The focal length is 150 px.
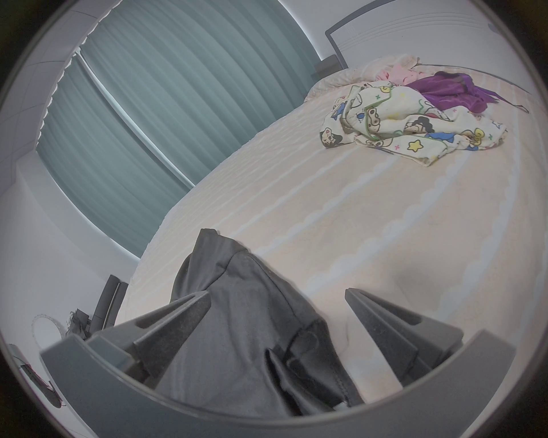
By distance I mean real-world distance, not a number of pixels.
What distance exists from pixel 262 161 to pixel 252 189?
0.537ft

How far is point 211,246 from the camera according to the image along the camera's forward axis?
259 mm

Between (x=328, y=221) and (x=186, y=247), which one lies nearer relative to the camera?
(x=328, y=221)

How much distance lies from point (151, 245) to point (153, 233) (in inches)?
42.28

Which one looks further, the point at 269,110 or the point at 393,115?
the point at 269,110

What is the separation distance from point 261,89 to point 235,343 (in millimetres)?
1578

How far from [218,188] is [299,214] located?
46.8 cm

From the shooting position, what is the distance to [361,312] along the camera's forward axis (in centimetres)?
6.8

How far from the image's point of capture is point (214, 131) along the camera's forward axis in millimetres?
1166

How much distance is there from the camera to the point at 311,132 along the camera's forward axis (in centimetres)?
39.4

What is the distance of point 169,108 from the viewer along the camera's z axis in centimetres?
94.8

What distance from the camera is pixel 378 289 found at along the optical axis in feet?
0.311

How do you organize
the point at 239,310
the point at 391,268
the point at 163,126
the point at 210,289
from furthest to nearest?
the point at 163,126
the point at 210,289
the point at 239,310
the point at 391,268

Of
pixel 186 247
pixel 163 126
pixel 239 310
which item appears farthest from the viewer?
pixel 163 126

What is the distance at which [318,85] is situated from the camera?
794mm

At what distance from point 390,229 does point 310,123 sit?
1.609ft

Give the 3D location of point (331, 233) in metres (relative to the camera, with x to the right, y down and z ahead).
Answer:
(0.063, 0.016, 0.154)

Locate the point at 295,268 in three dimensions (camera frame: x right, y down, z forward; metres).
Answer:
(0.023, 0.053, 0.152)

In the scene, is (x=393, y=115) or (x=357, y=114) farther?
(x=357, y=114)

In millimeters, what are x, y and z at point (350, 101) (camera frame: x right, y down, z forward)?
(138, -210, 202)

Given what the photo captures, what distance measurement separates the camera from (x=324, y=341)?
0.088 m

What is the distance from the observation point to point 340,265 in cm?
12.7

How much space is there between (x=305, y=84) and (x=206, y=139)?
1081 millimetres
